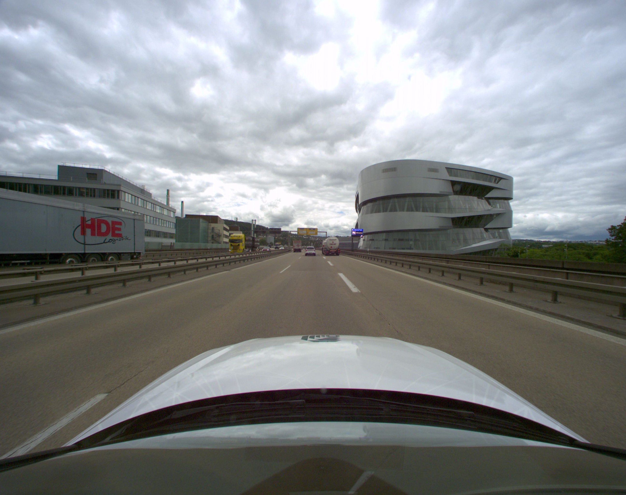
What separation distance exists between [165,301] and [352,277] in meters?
7.87

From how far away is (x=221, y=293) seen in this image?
7903 millimetres

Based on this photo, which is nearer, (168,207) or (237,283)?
(237,283)

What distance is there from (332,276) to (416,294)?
5.19 meters

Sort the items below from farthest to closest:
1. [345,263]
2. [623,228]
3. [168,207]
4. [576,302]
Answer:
[168,207] → [623,228] → [345,263] → [576,302]

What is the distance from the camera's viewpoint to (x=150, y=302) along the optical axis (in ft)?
21.5

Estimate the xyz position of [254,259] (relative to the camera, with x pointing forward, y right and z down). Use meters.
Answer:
(26.84, -7.20, 1.57)

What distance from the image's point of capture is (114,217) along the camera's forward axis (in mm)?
16091

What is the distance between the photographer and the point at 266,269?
16526 mm

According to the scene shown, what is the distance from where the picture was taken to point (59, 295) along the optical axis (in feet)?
22.4

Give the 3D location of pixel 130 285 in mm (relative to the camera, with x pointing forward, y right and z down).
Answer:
(8822, -7027, 1465)

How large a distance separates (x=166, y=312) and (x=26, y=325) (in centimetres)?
237

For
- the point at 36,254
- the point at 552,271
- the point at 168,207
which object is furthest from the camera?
the point at 168,207

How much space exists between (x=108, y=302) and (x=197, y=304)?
9.16 ft

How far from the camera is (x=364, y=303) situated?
20.5 ft

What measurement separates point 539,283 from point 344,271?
9.39 metres

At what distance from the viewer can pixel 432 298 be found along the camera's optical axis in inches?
267

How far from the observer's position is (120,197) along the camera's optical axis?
49.6 meters

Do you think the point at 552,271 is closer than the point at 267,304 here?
No

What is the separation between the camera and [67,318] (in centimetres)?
510

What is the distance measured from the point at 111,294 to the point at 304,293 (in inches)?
237

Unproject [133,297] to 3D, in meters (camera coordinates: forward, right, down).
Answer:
(7.17, -5.63, 1.56)

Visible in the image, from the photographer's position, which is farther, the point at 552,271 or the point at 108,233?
the point at 108,233
